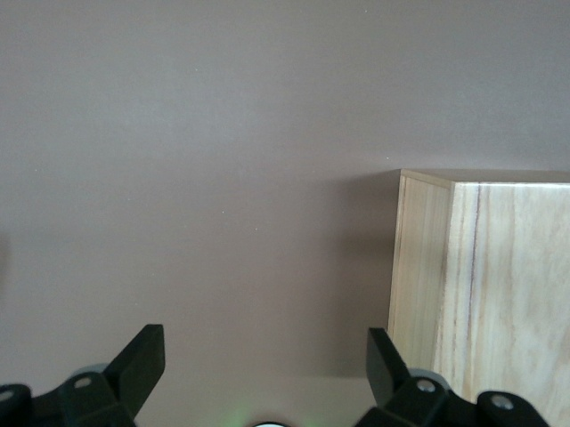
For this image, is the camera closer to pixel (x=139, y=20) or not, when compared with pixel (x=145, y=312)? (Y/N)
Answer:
Y
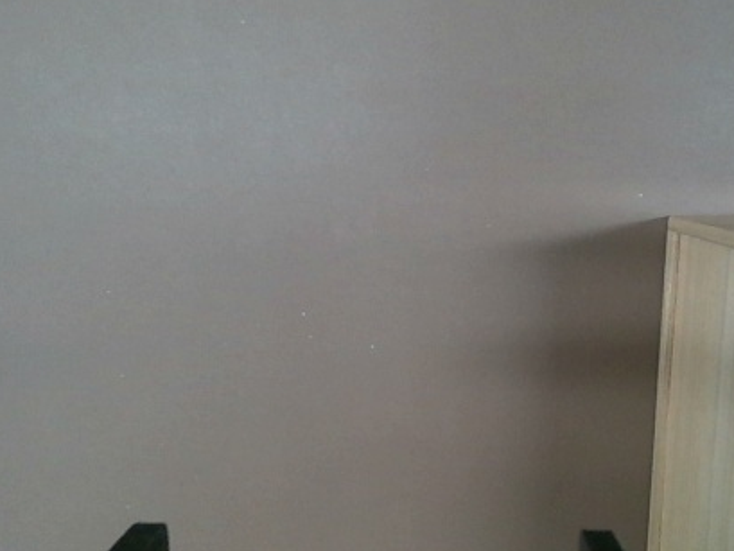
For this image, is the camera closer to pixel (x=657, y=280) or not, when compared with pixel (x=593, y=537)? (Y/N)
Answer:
N
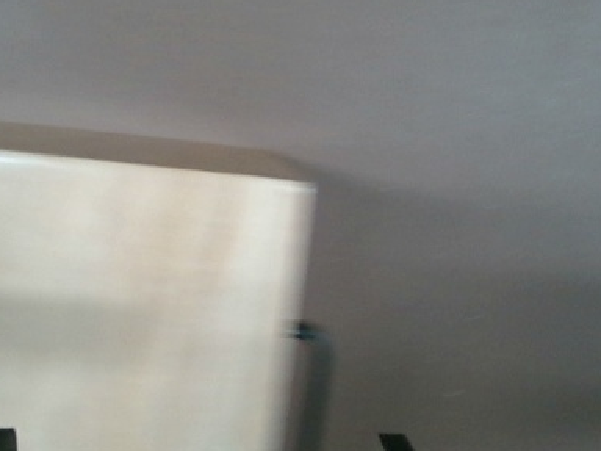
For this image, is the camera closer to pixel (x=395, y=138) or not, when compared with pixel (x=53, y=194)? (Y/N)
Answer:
N
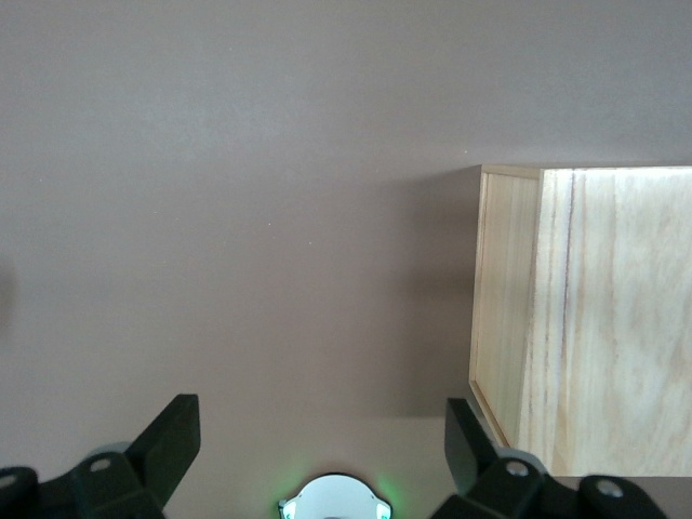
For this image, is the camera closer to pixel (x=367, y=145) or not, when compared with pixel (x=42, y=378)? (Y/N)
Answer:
Y
